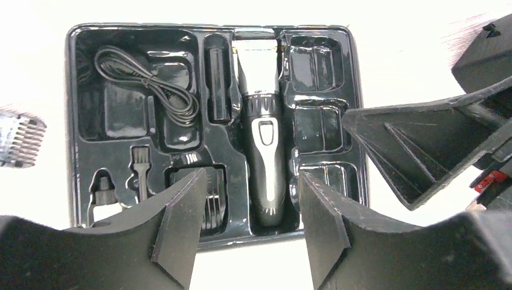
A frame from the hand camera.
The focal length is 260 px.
If the robot grabbed the black-and-silver hair clipper seen at (262, 139) when it meant to grab the small brush seen at (140, 172), did it err to the left or right? Right.
Laying a cloth over one half of the frame, right or left, which half leaves the part of the black moulded tray seen at (75, 121) uncovered? Right.
If this shot were printed on clear film and looked at from the back, would the small brush seen at (140, 172) appear on the left or right of the black-and-silver hair clipper seen at (262, 139)? Right.
